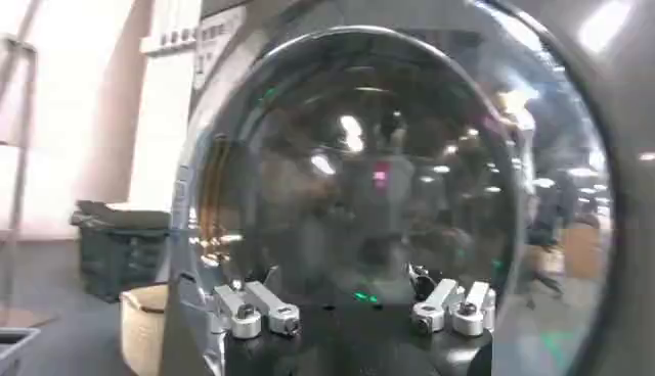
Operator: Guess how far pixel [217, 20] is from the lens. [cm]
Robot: 48.8
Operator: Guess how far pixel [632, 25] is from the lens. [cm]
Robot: 25.4
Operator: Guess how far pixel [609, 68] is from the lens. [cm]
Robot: 25.8
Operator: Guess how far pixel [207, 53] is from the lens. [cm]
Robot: 48.8
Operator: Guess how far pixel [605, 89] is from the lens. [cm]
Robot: 25.8
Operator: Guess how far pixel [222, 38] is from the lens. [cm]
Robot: 48.0
